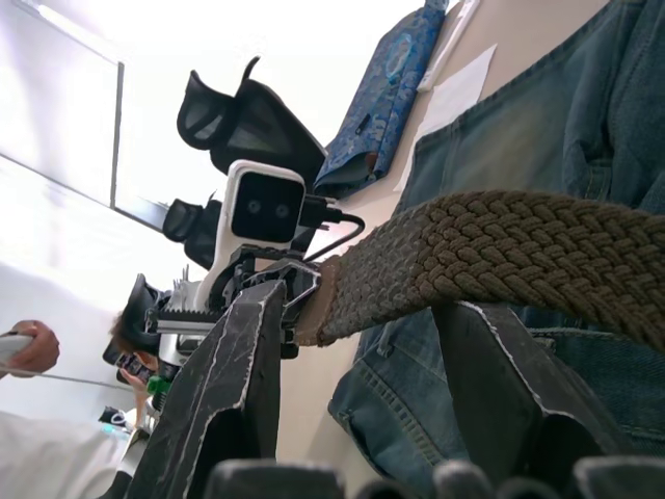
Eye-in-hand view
Which is the more distant of point (489, 149) and point (633, 62)?
(a) point (489, 149) (b) point (633, 62)
(a) point (489, 149)
Which one's nearer, point (245, 293) or point (389, 341)?
(a) point (245, 293) (b) point (389, 341)
(a) point (245, 293)
Find the distance between point (608, 304) and the camera.
(a) 102 mm (b) 70 mm
(b) 70 mm
